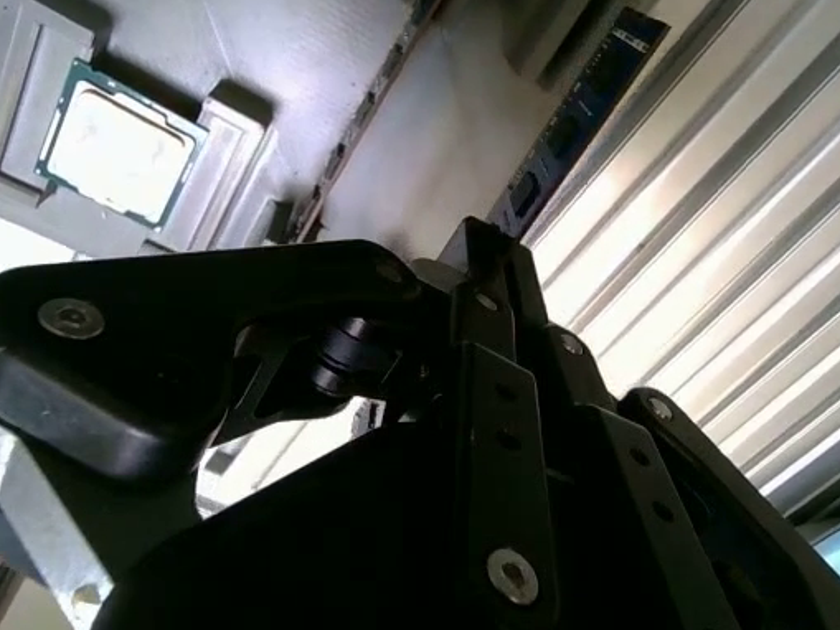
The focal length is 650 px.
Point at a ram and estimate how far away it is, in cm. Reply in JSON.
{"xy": [588, 93], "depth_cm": 14.6}
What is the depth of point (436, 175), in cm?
20.3
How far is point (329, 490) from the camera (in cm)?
7.5
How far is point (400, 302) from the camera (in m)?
0.109
